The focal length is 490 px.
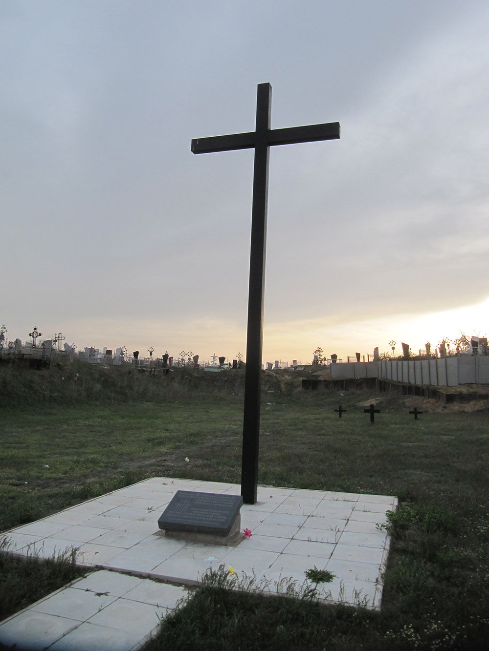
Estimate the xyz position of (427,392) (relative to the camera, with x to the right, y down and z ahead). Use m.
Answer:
(8.27, 3.03, 22.16)

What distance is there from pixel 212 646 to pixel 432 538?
278 centimetres

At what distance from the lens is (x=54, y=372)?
2600 cm

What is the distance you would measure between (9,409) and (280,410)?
12872mm

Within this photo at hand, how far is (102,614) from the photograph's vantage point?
11.0 feet

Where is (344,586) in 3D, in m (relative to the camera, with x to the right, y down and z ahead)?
(0.78, 2.06, 3.86)

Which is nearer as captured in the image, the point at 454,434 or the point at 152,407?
the point at 454,434

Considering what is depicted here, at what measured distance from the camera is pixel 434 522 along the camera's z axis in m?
5.32

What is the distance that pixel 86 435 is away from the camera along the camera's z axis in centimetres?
1554

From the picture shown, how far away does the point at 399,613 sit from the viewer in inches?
134

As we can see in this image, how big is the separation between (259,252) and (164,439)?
30.5 ft

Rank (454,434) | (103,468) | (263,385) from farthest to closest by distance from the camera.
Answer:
(263,385), (454,434), (103,468)

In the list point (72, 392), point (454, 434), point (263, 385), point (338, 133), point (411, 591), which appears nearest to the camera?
point (411, 591)

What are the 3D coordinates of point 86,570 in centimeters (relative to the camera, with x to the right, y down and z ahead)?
(-134, 208, 415)

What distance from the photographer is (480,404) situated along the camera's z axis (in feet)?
61.9

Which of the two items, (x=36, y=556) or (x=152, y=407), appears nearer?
(x=36, y=556)

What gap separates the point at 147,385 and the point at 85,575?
88.6 ft

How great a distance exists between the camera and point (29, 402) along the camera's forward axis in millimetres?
22344

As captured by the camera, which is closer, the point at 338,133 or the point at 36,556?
the point at 36,556

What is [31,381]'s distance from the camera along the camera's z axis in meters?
24.0

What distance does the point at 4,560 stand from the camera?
171 inches

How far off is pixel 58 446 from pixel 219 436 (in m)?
4.75

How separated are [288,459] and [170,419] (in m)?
10.9
